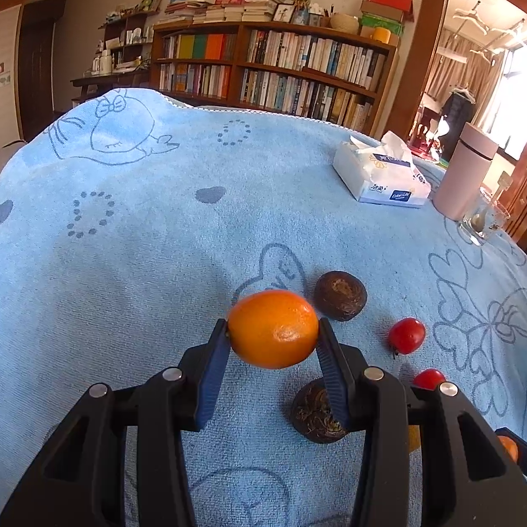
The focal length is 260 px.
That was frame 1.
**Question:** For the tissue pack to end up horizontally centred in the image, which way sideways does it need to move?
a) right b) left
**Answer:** b) left

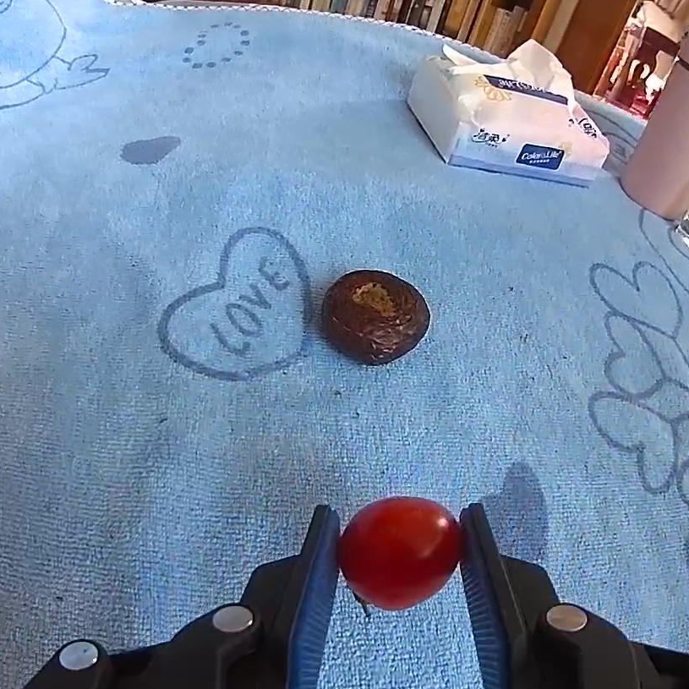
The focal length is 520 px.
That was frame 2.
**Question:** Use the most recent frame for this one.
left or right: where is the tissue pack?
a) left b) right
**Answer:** b) right

